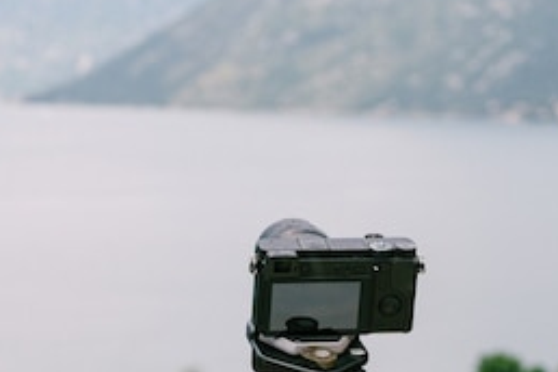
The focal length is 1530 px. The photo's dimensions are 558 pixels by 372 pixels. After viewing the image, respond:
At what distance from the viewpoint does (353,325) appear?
1.23 meters

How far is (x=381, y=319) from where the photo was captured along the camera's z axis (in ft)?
4.08

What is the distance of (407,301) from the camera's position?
1.24 meters

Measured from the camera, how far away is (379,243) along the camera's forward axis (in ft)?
4.06

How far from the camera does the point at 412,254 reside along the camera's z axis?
1.24 metres

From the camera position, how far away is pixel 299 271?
3.97 feet

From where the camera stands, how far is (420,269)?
1.26 metres
